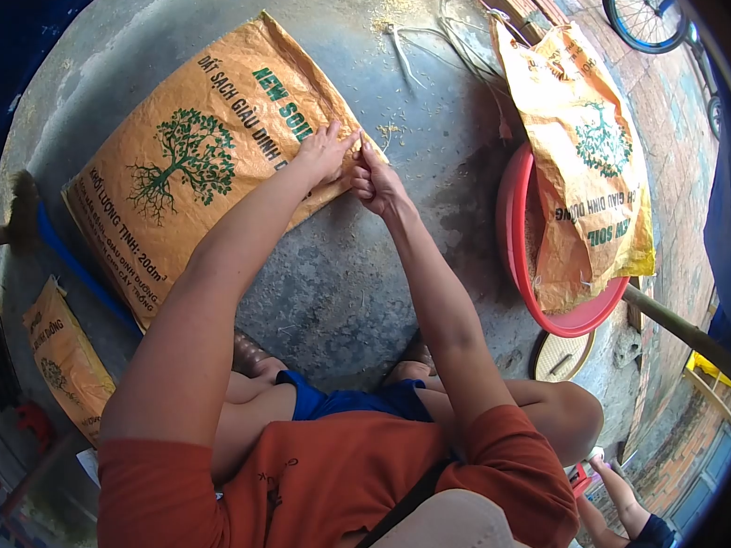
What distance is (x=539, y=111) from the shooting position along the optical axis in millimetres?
363

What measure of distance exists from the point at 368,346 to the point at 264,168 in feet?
1.287

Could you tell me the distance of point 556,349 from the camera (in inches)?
26.20

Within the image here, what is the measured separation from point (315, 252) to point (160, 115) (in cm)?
38.6

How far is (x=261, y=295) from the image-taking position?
50.5 centimetres

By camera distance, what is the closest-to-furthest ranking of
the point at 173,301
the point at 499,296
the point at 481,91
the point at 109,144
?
1. the point at 173,301
2. the point at 109,144
3. the point at 481,91
4. the point at 499,296

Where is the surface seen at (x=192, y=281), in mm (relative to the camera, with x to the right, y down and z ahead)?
(-123, 5, 179)

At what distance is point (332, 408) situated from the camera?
37.0 cm

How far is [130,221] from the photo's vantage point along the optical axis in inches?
14.26

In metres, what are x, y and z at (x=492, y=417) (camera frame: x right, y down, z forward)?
(0.123, 0.133, 0.229)

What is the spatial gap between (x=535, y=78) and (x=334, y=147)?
394 mm

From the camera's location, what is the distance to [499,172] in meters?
0.526

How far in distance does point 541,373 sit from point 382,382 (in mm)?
483

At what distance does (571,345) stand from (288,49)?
1010 mm

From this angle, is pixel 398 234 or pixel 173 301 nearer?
pixel 173 301

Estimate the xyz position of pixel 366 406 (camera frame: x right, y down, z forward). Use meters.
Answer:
(0.004, 0.182, 0.368)

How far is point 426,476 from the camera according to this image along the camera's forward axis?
22.4 cm

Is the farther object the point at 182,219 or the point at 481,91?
the point at 481,91

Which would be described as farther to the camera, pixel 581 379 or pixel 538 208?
pixel 581 379

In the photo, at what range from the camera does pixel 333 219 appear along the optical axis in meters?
0.497

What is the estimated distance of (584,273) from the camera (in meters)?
0.449

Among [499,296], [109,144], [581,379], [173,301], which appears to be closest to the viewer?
[173,301]

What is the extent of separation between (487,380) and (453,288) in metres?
0.133
